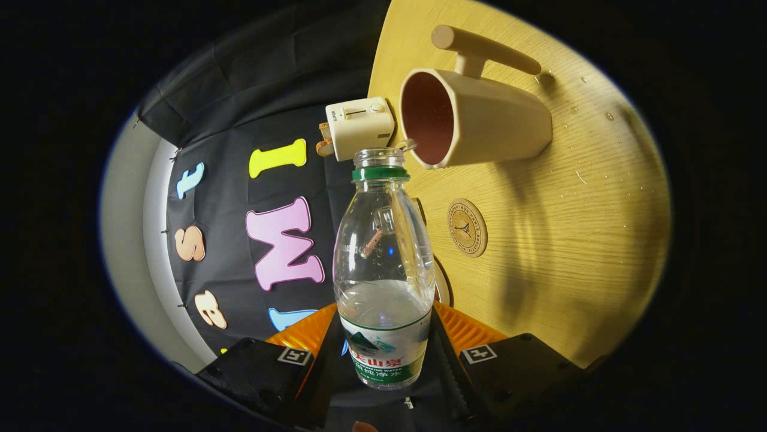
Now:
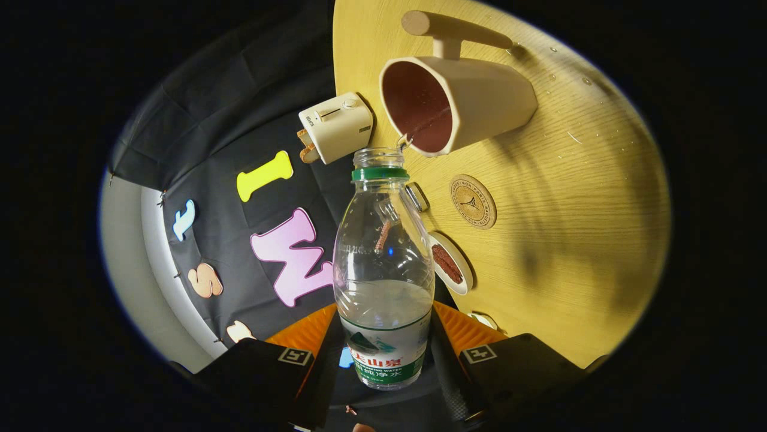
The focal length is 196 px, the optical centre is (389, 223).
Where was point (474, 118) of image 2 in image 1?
[477, 137]
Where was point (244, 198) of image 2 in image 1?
[253, 174]
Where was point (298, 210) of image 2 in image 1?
[300, 198]
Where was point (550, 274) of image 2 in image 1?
[525, 313]
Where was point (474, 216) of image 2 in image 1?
[464, 243]
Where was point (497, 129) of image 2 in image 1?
[502, 155]
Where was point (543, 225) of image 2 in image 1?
[529, 263]
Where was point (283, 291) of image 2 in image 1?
[262, 273]
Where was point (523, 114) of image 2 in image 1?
[534, 145]
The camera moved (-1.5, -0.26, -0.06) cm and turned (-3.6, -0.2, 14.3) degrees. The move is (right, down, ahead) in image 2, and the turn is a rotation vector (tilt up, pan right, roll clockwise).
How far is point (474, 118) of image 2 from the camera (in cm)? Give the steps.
Match in image 1: (477, 137)
Lens distortion: too large to triangulate
Depth by eye ≈ 9.2 cm
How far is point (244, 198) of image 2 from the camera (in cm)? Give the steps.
Match in image 1: (253, 174)
Lens distortion: too large to triangulate
Depth by eye ≈ 66.3 cm
